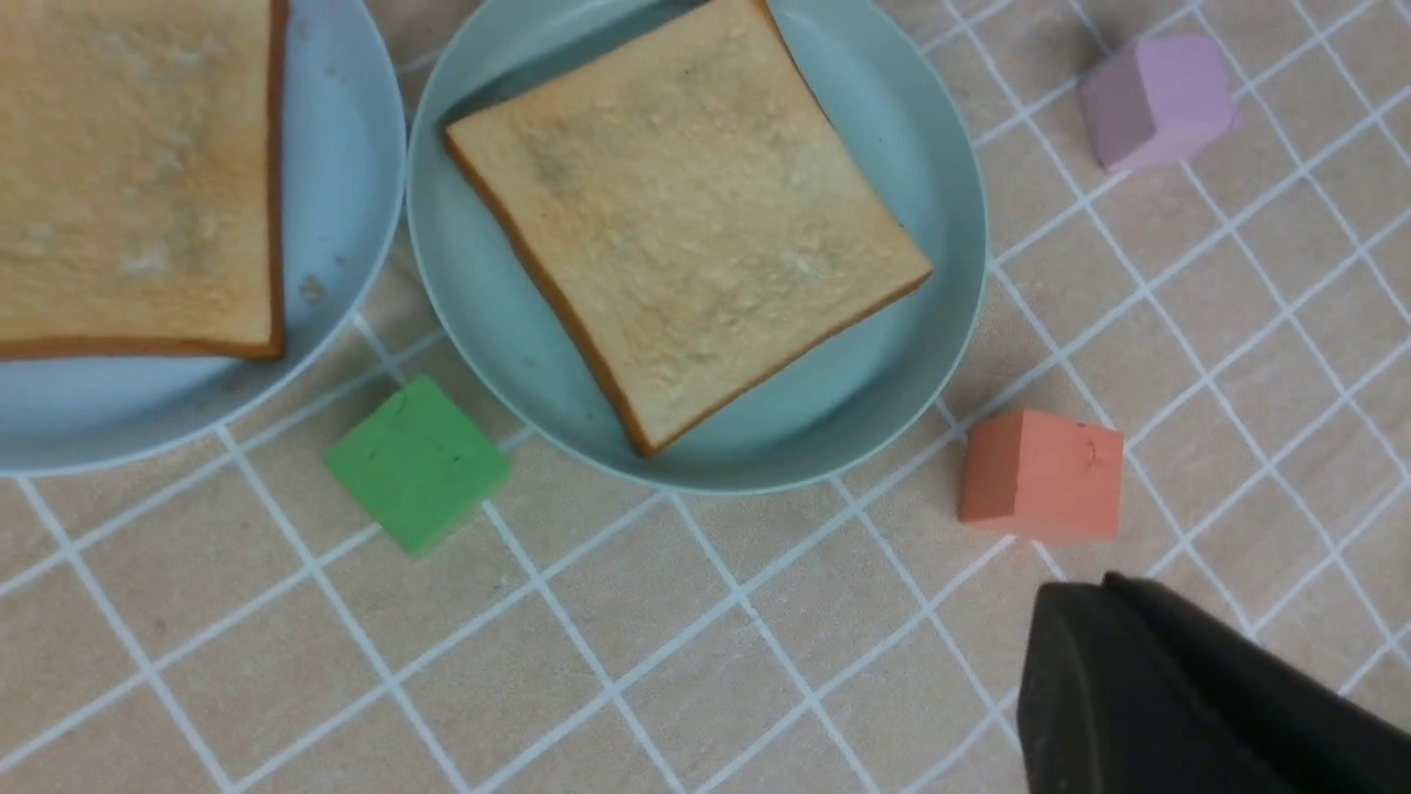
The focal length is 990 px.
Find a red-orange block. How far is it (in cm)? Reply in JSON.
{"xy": [1041, 489], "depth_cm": 30.6}
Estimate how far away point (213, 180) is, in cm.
27.8
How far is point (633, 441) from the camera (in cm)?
30.2
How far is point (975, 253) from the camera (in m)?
0.334
